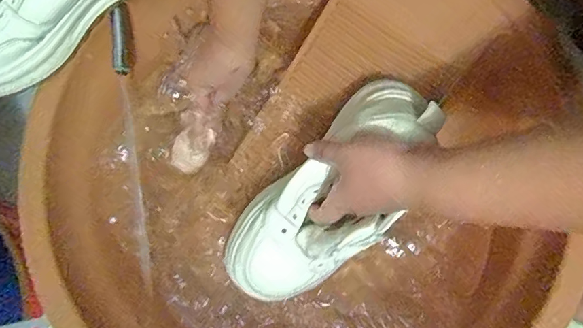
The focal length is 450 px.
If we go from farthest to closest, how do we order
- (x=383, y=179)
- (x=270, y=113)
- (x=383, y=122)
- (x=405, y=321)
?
(x=270, y=113) > (x=405, y=321) > (x=383, y=122) > (x=383, y=179)

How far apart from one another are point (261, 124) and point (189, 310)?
0.204 metres

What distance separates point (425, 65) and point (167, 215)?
0.310 metres

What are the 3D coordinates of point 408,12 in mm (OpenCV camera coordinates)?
(119, -153, 456)

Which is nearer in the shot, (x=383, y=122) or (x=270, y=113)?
(x=383, y=122)

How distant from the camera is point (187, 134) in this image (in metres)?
0.506

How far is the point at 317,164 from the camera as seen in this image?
388 millimetres

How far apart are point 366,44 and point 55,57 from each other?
0.976 ft

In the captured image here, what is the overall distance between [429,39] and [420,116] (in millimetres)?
138

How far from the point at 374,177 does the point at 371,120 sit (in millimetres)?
65

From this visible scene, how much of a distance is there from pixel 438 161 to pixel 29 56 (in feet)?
1.134

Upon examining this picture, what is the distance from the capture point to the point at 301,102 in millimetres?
477

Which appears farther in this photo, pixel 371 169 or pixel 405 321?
pixel 405 321

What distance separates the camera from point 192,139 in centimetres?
51.0

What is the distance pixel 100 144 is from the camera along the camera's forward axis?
0.463 metres

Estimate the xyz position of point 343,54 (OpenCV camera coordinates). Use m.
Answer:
(0.054, -0.114, 0.469)

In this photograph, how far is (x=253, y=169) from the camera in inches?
19.06

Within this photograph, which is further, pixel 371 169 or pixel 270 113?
pixel 270 113

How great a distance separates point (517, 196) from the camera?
25.7 cm

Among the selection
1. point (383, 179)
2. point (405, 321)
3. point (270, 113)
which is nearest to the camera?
point (383, 179)

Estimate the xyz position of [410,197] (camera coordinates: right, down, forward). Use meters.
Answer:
(0.080, 0.023, 0.304)

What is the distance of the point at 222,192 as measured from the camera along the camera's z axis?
18.92 inches

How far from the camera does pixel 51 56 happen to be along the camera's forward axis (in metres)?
0.400
